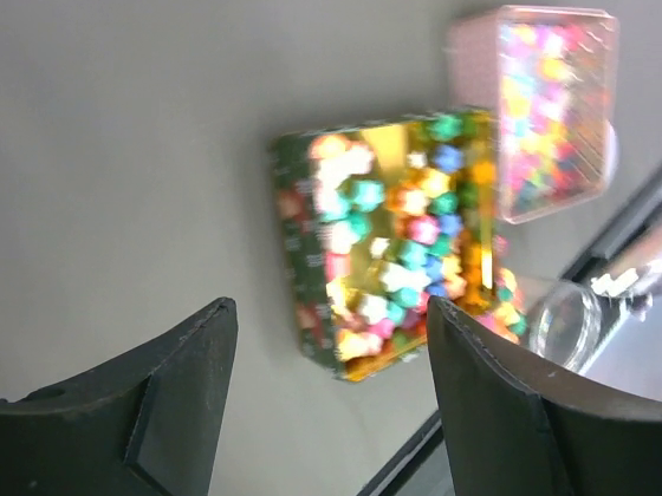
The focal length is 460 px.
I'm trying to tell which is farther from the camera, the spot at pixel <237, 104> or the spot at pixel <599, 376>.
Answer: The spot at pixel <599, 376>.
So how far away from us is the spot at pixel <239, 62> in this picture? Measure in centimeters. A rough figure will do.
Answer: 28 cm.
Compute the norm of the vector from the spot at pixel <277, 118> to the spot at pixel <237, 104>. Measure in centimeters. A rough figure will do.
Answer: 3 cm.
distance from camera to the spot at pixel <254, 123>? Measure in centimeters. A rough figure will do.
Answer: 30 cm.
